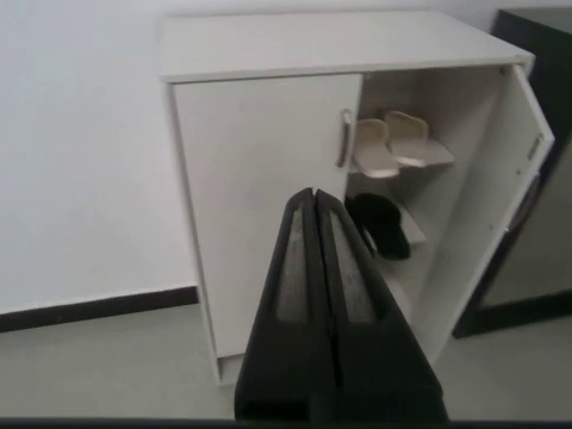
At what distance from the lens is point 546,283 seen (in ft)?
3.16

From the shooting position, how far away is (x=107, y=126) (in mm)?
738

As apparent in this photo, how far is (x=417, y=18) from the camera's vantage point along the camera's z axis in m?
0.68

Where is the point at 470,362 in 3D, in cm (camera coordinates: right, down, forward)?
(48.2, 38.9, 101.9)

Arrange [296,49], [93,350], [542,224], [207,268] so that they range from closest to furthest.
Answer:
[296,49]
[207,268]
[542,224]
[93,350]

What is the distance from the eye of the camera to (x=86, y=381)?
0.93 metres

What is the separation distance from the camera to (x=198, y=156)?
50.3cm

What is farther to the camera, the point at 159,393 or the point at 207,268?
the point at 159,393

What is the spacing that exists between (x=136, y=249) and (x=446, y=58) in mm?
770

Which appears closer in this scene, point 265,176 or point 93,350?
point 265,176

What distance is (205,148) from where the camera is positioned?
1.637ft

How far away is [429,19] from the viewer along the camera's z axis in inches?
26.53

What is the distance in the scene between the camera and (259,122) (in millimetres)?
497

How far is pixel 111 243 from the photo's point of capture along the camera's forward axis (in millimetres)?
910

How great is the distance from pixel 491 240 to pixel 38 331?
1.09 meters

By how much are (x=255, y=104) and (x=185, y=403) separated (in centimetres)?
74.5

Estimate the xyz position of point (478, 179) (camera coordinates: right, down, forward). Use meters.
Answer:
(0.329, -0.060, 0.671)

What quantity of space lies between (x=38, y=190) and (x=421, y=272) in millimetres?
839

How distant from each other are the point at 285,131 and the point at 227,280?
0.947 ft

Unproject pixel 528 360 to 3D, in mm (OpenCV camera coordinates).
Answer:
(643, 387, 1031)

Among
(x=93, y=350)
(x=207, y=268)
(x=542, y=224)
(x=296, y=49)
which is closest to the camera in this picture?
(x=296, y=49)

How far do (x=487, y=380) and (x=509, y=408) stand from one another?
72mm
